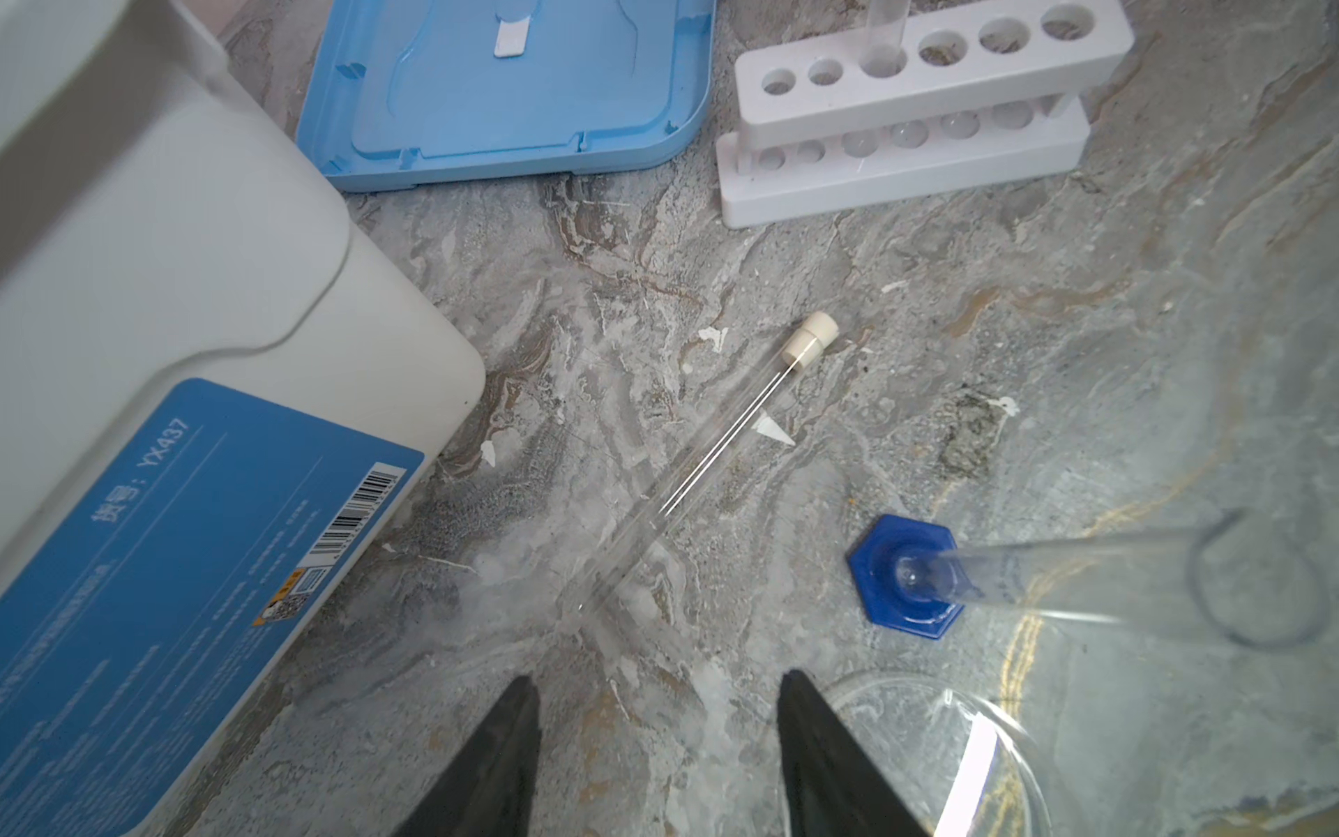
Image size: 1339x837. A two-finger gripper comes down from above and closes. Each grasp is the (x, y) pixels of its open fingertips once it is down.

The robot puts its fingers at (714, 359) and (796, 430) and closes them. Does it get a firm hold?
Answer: No

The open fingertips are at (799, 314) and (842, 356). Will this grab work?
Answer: Yes

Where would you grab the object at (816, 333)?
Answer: [[776, 322], [835, 377]]

